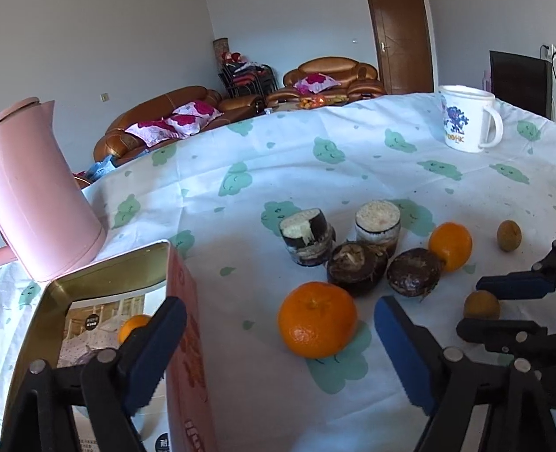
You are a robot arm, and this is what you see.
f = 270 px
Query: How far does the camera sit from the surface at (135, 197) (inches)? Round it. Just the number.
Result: 15
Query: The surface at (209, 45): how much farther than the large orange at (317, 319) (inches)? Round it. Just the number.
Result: 139
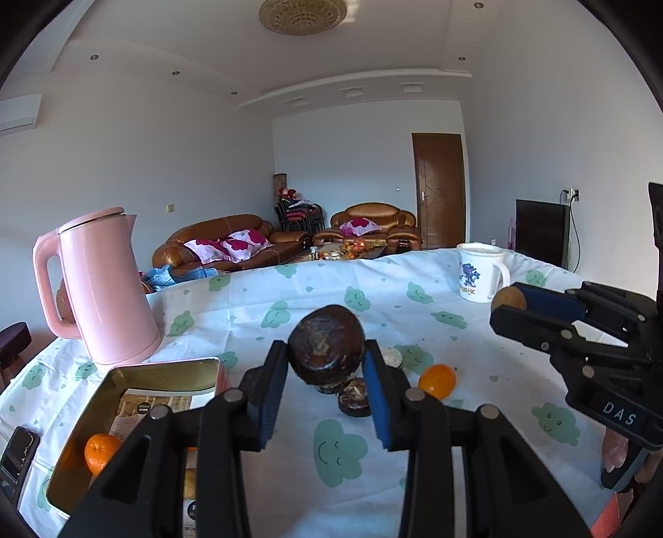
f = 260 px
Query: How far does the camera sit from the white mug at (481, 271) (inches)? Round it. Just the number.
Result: 15
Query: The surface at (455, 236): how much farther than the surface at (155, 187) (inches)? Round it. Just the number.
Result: 70
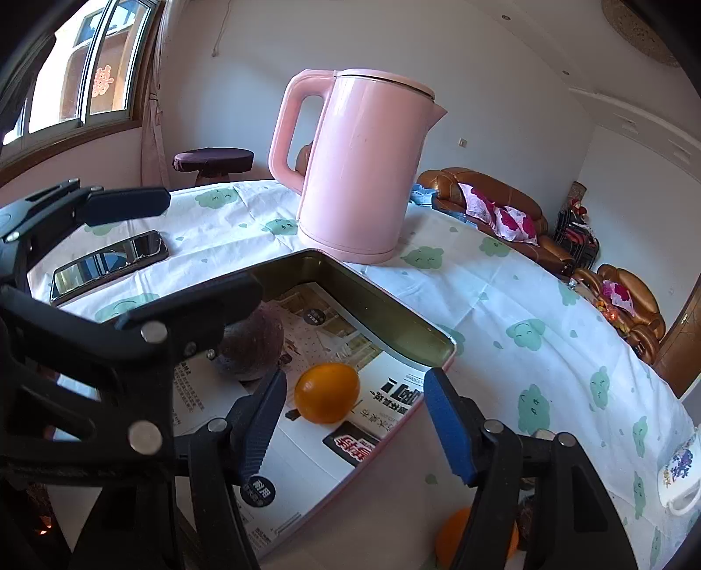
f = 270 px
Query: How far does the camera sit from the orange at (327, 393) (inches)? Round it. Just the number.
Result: 5
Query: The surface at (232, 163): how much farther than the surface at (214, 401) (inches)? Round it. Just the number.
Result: 55
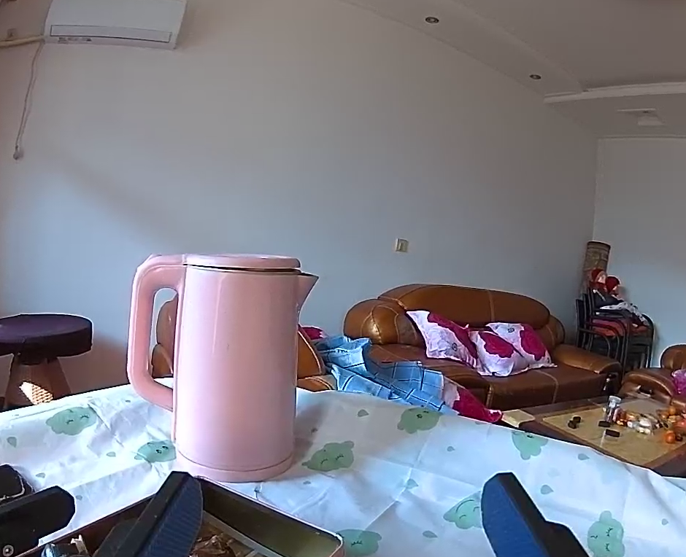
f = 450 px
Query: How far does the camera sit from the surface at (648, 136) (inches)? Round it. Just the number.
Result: 149
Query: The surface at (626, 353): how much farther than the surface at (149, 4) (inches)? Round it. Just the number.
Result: 51
